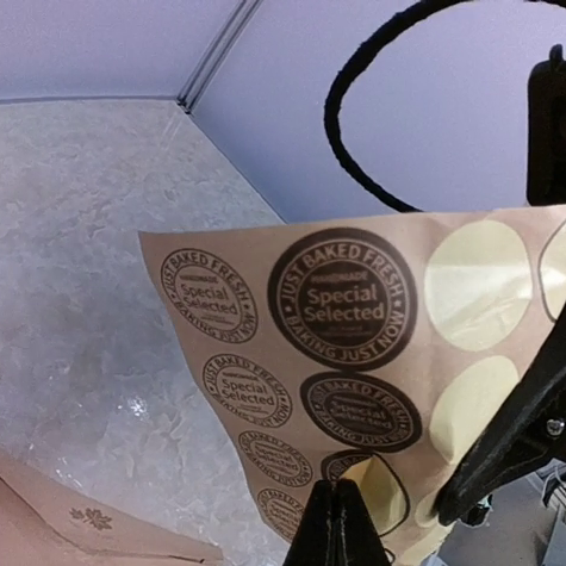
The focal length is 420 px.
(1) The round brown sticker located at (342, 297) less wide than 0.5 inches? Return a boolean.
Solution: false
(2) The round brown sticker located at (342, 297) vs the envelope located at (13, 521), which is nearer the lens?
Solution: the round brown sticker
